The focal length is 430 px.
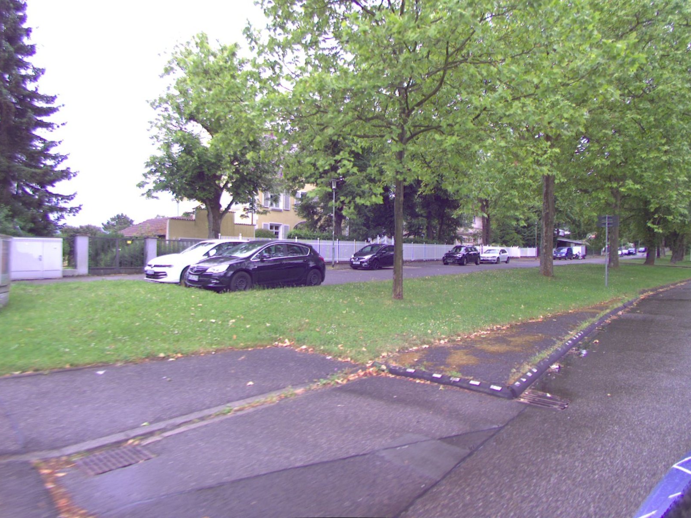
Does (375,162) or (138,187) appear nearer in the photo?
(375,162)

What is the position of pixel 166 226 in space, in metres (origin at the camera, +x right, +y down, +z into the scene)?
(-10.77, -1.89, 25.72)

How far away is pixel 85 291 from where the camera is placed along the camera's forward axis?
10.5m

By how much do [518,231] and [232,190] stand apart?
49.4 m

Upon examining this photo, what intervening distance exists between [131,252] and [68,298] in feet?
35.1

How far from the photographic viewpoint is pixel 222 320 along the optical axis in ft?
25.6

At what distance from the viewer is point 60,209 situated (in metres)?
18.6

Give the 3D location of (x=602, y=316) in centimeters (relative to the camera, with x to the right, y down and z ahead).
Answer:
(599, 129, 1006)

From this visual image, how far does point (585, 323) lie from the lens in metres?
8.85

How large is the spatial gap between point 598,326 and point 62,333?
10.0m

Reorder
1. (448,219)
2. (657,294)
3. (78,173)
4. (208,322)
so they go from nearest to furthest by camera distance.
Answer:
1. (208,322)
2. (657,294)
3. (78,173)
4. (448,219)

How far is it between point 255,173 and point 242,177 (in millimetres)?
1053

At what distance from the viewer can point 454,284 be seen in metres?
14.4

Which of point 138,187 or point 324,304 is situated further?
point 138,187

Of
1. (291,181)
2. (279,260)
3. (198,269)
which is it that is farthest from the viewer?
(291,181)

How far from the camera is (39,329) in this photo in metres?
6.58

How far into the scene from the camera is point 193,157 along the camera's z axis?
20191 millimetres

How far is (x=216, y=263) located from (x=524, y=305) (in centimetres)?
784

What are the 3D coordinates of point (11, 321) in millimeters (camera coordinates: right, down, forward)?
(-5476, 986, 6999)

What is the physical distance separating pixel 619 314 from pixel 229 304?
9.85 meters

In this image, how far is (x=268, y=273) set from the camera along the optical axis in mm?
12000

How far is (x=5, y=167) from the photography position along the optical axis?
17.0 metres

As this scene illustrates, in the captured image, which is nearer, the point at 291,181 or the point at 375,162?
the point at 375,162
